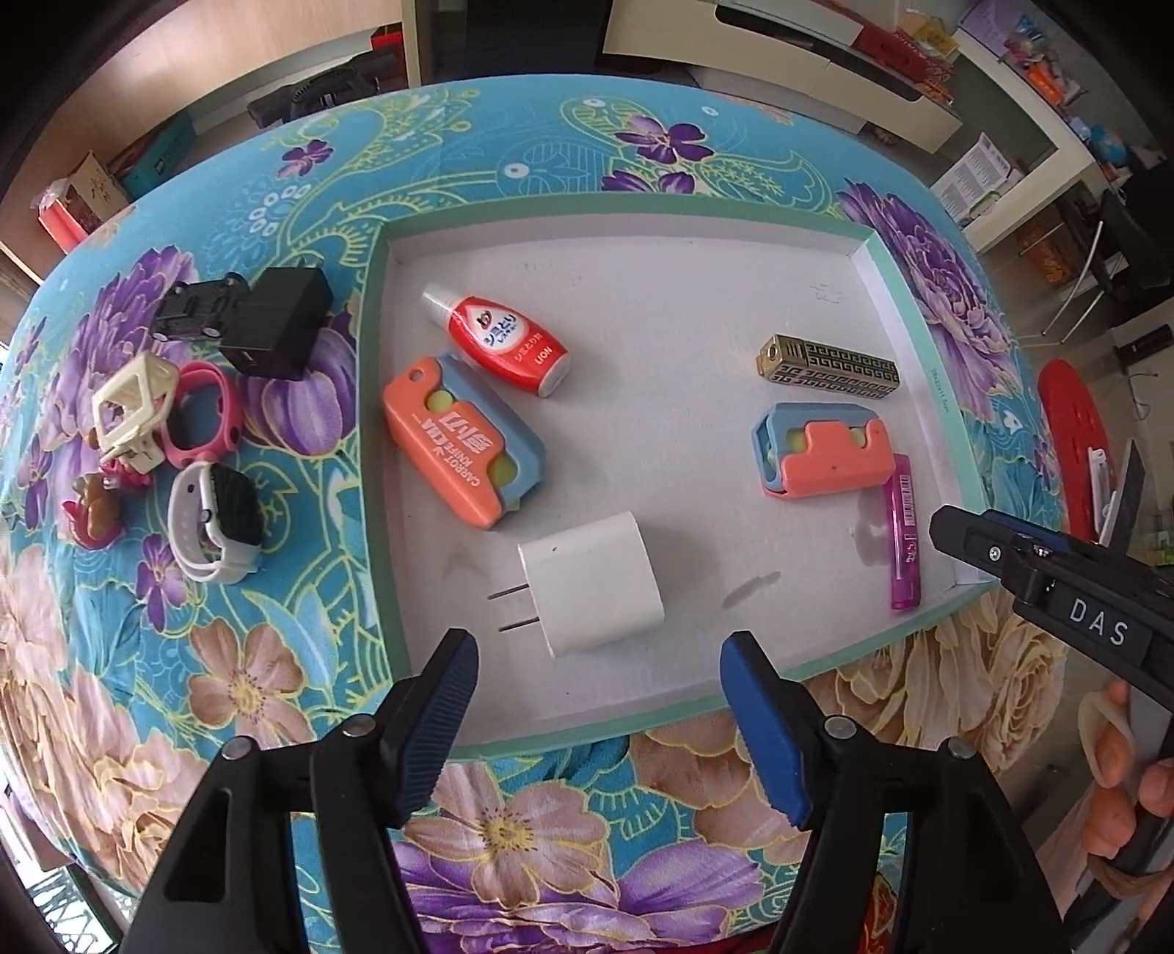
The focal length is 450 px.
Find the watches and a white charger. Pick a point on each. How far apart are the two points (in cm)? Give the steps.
Watches: pixel (212, 533), depth ≈ 13.0 cm
White charger: pixel (587, 584), depth ≈ 15.0 cm
Gap in the image plane ≈ 14.9 cm
Depth gap = 15.0 - 13.0 = 2.0 cm
Straight-line distance = sqrt(gap in the image plane^2 + depth gap^2) = sqrt(14.9^2 + 2.0^2) = 15.0 cm
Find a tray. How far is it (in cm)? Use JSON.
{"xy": [624, 228], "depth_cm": 20.1}
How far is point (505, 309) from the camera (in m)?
0.171
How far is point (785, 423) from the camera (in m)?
0.179
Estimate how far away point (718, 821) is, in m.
0.166
